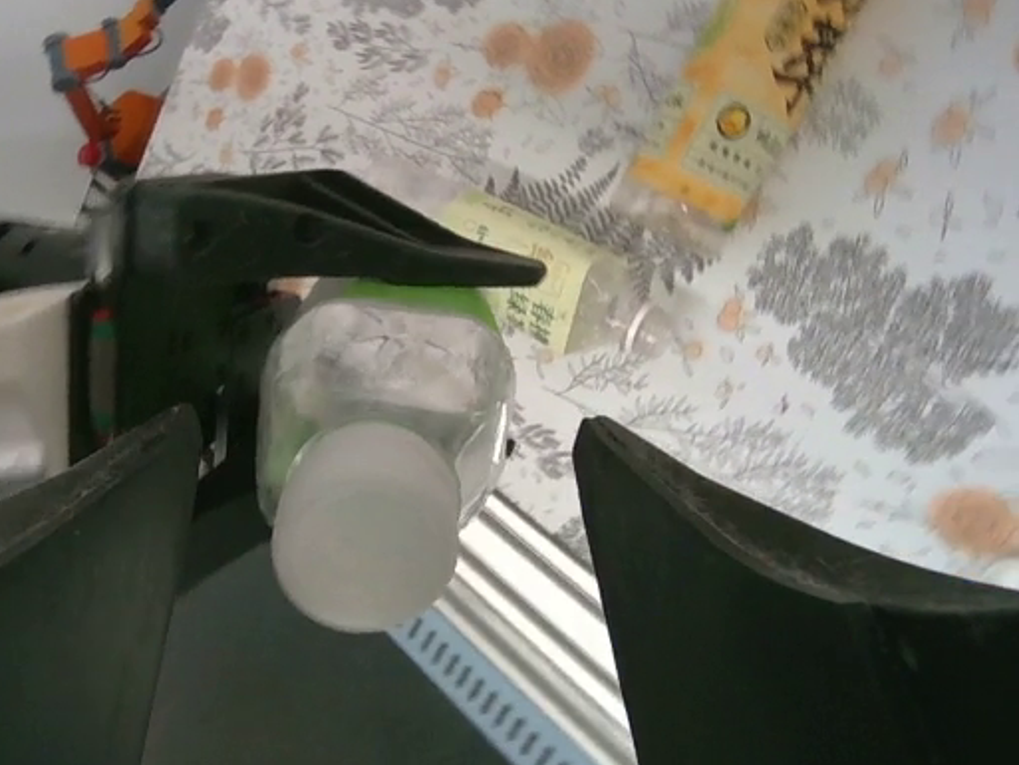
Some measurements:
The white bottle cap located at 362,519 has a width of 3.2 centimetres.
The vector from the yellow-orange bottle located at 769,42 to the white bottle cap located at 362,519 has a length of 33.4 centimetres.
